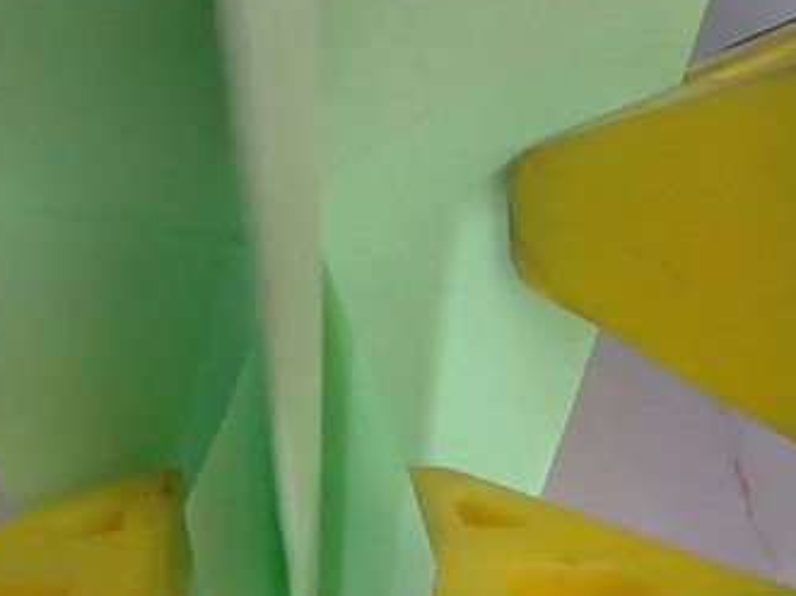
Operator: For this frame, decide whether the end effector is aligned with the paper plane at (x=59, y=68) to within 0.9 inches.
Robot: no
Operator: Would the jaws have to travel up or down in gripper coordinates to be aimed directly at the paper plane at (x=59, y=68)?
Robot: up
